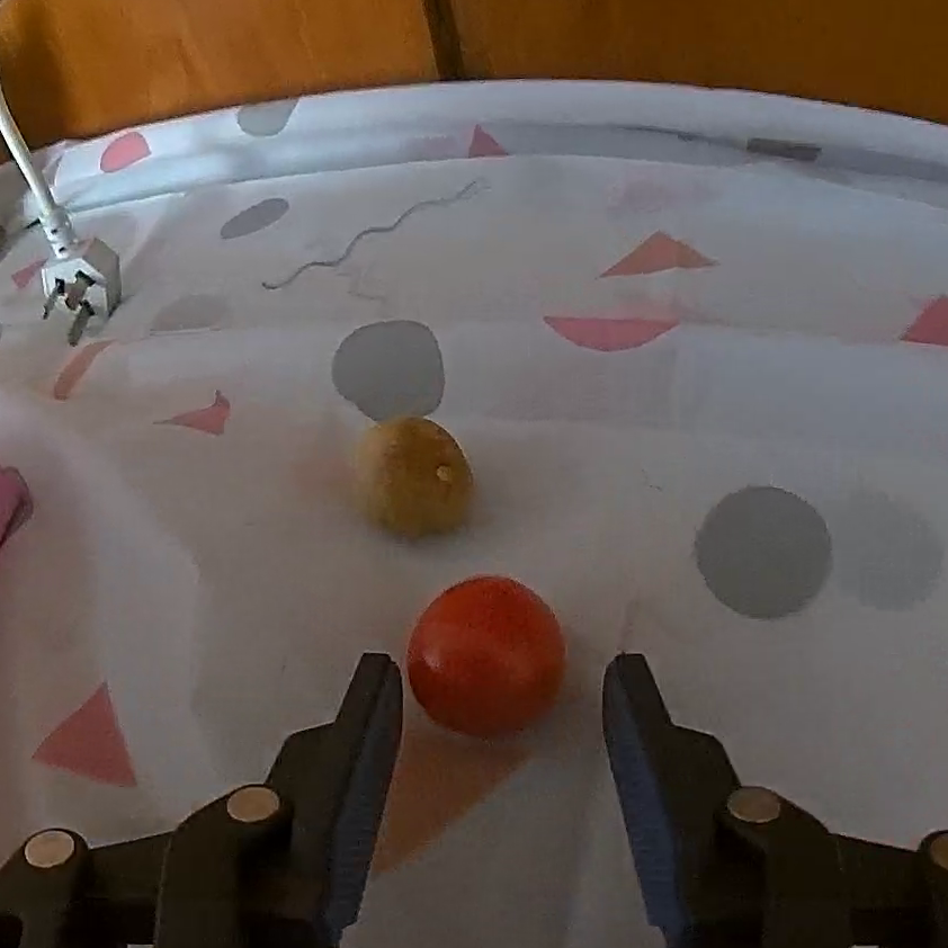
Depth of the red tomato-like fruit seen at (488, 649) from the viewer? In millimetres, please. 110mm.
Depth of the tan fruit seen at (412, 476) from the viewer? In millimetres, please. 142mm.
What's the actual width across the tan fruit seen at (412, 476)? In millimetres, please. 25mm.
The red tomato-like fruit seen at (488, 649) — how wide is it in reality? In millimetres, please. 27mm.
